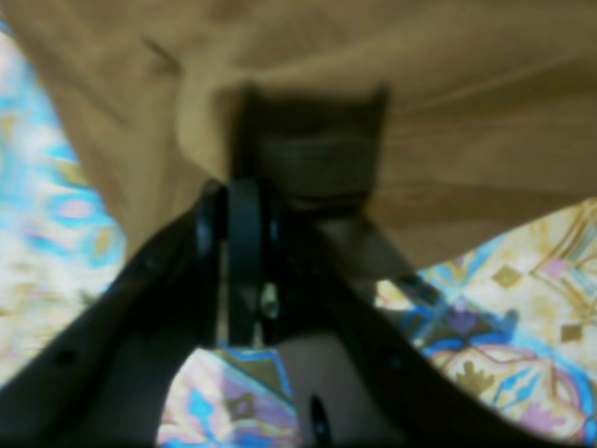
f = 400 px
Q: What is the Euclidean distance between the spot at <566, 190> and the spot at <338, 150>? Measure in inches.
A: Roughly 3 inches in a straight line.
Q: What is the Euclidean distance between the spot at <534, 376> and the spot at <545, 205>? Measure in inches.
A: Roughly 3 inches in a straight line.
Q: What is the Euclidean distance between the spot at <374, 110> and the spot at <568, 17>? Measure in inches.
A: Roughly 2 inches in a straight line.
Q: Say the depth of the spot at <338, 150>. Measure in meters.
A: Its depth is about 0.13 meters.
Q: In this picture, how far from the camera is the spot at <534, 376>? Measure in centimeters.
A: 18 centimeters, roughly.
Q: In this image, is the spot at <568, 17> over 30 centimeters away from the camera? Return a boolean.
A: false
